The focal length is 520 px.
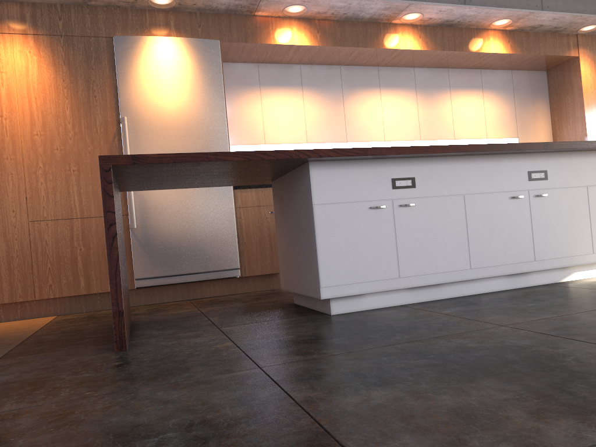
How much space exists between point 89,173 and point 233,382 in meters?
3.46

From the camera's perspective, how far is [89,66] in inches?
180

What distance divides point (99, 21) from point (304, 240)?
3.06 meters

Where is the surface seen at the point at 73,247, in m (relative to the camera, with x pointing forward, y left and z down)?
(4.48, 2.15, 0.11)

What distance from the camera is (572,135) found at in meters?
6.64

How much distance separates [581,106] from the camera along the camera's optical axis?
6.47m

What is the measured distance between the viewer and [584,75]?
6449 mm

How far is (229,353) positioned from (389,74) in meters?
4.79

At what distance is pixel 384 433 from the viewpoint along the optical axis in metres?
1.18

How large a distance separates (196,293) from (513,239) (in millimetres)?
2884

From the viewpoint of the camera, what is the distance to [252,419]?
136 centimetres

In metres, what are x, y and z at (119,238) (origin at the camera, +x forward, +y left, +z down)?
(2.75, 1.07, 0.02)

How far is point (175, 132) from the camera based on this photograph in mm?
4733

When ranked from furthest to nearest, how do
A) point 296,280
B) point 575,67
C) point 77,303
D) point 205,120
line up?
point 575,67 → point 205,120 → point 77,303 → point 296,280

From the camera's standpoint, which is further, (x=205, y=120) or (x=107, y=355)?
(x=205, y=120)

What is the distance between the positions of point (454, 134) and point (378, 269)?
3883 mm

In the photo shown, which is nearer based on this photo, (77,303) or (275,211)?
(275,211)

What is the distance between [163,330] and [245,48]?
3.25 meters

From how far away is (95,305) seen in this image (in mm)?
4575

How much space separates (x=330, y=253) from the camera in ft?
9.89

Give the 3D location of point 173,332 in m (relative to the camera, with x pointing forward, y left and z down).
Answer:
(2.94, 0.83, 0.56)

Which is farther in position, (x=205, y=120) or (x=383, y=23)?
(x=383, y=23)

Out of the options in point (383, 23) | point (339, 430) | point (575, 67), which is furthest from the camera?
point (575, 67)
